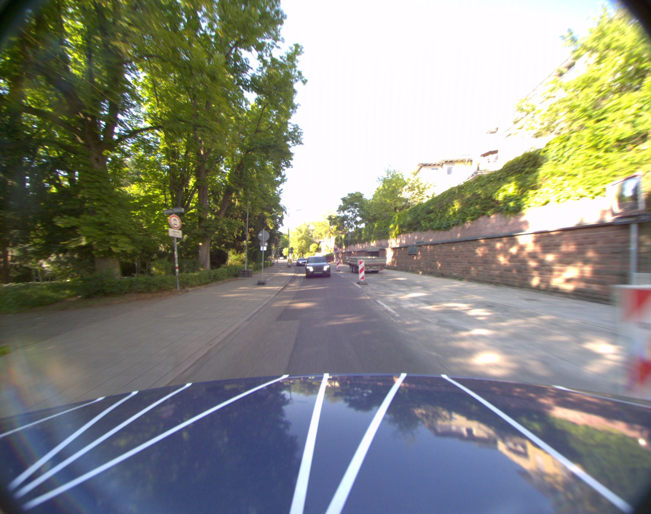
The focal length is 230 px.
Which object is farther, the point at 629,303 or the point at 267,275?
the point at 267,275

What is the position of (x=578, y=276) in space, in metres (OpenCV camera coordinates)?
(7.95, 0.55, 7.22)

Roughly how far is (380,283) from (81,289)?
1333cm

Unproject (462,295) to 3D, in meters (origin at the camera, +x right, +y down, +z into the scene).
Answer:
(5.40, 1.43, 9.10)

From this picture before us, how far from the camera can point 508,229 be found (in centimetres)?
1073

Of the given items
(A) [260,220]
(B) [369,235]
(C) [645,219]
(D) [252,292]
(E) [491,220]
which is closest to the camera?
(C) [645,219]

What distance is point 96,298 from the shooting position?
9028 mm

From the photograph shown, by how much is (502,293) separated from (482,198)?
218 inches

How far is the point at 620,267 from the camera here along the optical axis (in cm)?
620

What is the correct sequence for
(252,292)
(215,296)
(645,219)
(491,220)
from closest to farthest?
(645,219) → (215,296) → (252,292) → (491,220)

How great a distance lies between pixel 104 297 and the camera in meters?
9.08

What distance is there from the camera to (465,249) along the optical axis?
12.8 m

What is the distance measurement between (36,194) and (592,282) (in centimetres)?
2069

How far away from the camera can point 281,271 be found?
946 inches

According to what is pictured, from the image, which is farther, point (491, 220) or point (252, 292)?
point (491, 220)

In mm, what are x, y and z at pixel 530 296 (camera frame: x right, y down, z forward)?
(7572, 1371, 8494)

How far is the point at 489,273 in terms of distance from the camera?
36.2ft

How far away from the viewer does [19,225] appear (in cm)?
1075

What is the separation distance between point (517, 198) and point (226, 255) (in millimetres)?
22849

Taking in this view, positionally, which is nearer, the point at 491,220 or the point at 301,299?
the point at 301,299

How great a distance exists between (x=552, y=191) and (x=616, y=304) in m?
4.55

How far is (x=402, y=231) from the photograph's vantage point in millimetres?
22831

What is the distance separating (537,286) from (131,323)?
1314 cm
